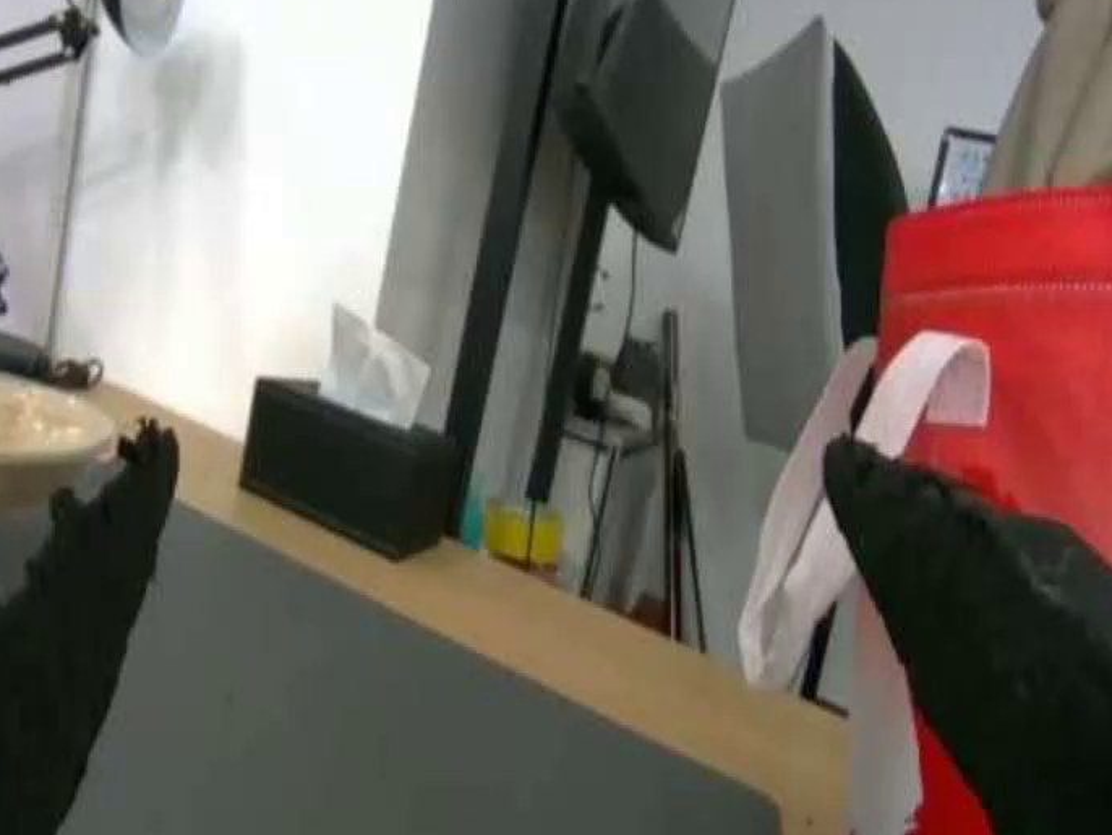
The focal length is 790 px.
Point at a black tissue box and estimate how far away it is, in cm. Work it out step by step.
Position in the image: (365, 477)
Edges: (248, 427), (448, 508)
Apparent size = √((448 − 248)² + (508 − 427)²) = 216 px
Physical size ≈ 22.9 cm
Depth = focal length × physical size / apparent size = 790 × 22.9 / 216 = 83.8 cm
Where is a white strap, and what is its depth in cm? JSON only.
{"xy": [937, 375], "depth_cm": 24.5}
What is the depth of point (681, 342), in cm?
298.4
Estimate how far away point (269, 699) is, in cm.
47.8
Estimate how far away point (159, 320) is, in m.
1.122
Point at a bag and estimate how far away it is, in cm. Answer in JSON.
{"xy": [1046, 351], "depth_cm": 23.2}
